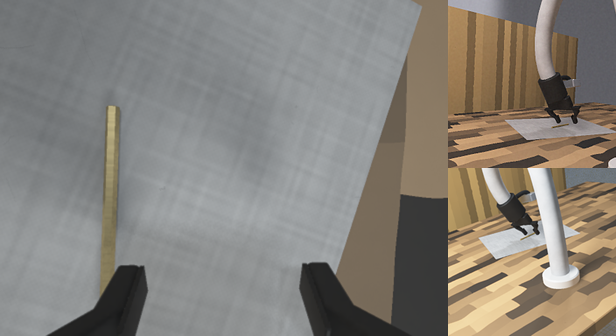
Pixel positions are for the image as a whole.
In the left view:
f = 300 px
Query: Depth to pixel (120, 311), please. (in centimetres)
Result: 8.3
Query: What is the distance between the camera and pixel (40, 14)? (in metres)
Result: 0.114
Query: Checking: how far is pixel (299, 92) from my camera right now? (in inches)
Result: 5.2
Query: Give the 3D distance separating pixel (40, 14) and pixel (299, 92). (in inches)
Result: 4.3
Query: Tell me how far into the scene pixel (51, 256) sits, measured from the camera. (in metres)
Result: 0.112
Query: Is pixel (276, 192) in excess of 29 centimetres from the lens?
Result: No.
